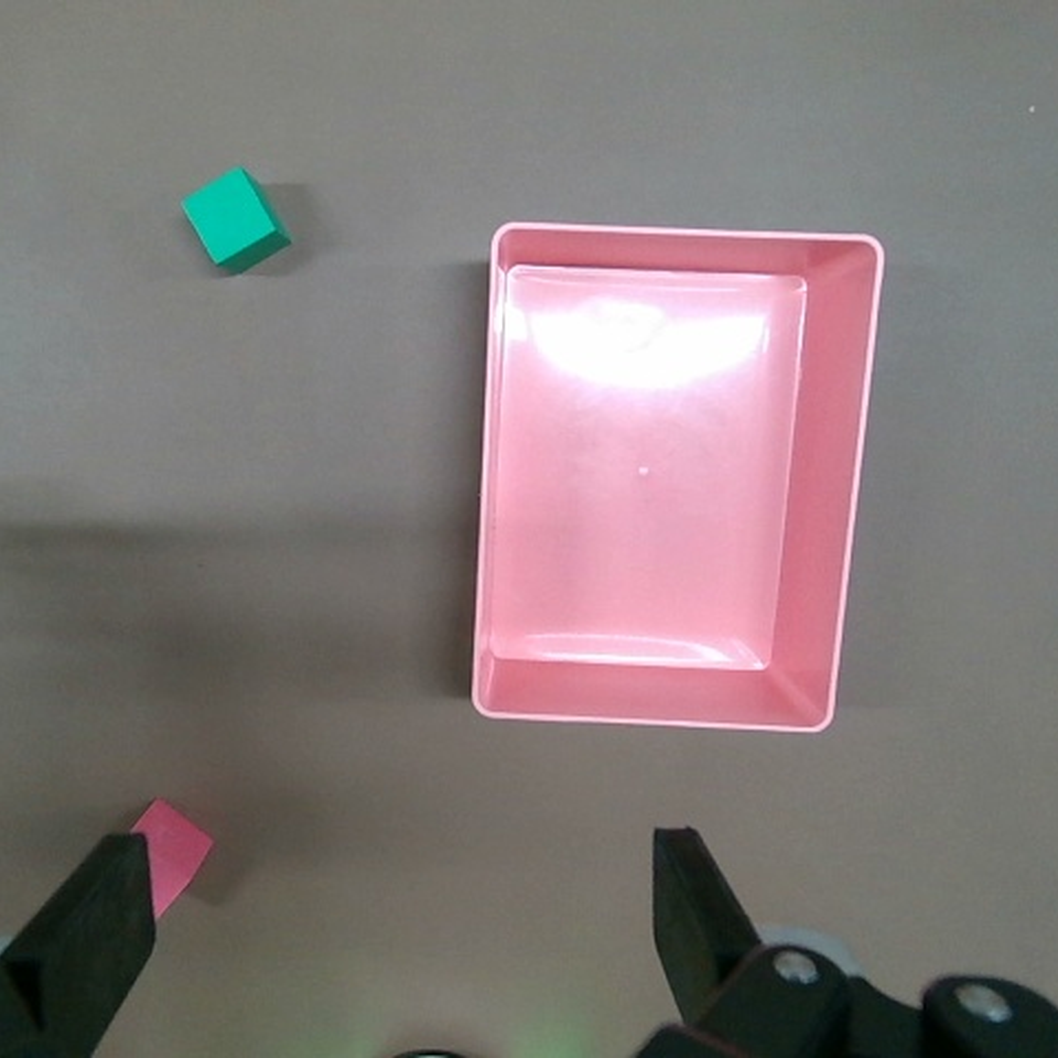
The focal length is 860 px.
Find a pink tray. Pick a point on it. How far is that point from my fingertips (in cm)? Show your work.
Where the fingertips would meet: at (403, 843), depth ≈ 16.4 cm
Pink tray: at (682, 373), depth ≈ 63.1 cm
Ahead = object depth − fingertip depth = 63.1 − 16.4 = 46.7 cm
Right of the fingertips ≈ 17.6 cm
Down from the fingertips ≈ -17.7 cm
Straight-line distance = √(ahead² + right² + down²) = √(46.7² + 17.6² + (-17.7)²) = 53.0 cm
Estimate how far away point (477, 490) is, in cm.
65.2
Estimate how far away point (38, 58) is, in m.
0.615
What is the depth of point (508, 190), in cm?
61.5
